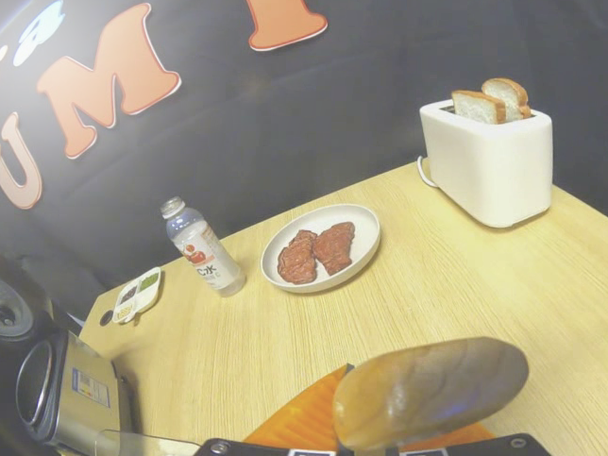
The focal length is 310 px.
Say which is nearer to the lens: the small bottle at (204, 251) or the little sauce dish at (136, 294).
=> The small bottle
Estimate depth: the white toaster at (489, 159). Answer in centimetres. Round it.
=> Approx. 28cm
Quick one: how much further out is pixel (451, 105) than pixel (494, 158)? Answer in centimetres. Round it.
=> Approx. 10cm
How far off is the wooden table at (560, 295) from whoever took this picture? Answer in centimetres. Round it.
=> Approx. 22cm
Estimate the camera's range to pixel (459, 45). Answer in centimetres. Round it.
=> Approx. 47cm
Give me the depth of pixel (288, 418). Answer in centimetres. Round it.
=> Approx. 9cm
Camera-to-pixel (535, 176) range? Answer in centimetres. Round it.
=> Approx. 27cm
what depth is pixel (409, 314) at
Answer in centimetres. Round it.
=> Approx. 29cm
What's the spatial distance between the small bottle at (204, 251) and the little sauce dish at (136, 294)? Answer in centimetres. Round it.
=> Approx. 31cm
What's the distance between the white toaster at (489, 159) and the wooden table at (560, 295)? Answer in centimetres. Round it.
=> Approx. 19cm
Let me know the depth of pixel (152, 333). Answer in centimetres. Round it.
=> Approx. 47cm
